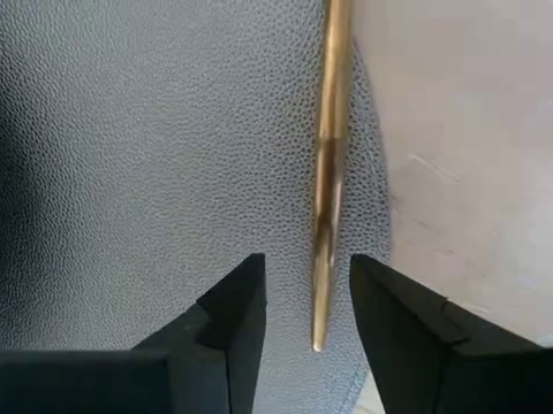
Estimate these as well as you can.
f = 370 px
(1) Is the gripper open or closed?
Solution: The gripper is open.
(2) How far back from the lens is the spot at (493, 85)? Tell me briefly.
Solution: About 102 millimetres from the camera.
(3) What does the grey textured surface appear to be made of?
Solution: Leather or a leather-like material
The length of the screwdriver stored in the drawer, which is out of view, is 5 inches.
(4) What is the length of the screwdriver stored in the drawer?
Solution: The screwdriver stored in the drawer is 5 inches long.
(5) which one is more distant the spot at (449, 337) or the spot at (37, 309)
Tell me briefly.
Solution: Looks like the spot at (37, 309).
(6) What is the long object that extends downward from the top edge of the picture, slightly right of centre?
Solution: A slim gold-coloured rod or utensil
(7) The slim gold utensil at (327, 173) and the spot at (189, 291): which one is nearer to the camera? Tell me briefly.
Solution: The slim gold utensil at (327, 173) is the nearer one.
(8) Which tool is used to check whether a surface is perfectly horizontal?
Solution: A spirit level
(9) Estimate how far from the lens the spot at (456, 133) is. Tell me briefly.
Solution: Depth: 108 millimetres.
